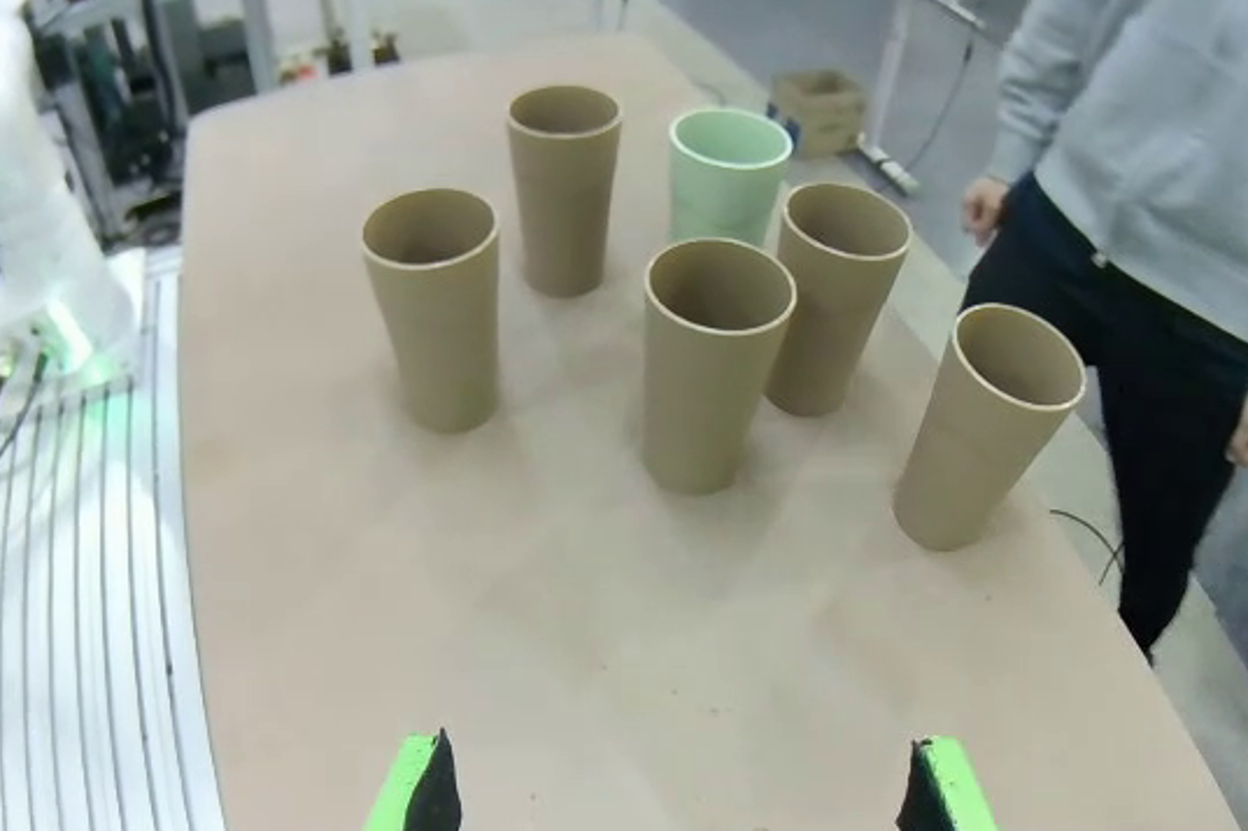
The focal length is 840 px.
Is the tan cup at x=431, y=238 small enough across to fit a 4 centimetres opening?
No

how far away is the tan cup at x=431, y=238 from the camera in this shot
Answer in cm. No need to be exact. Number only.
54

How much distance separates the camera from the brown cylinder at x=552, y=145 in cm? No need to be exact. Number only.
55

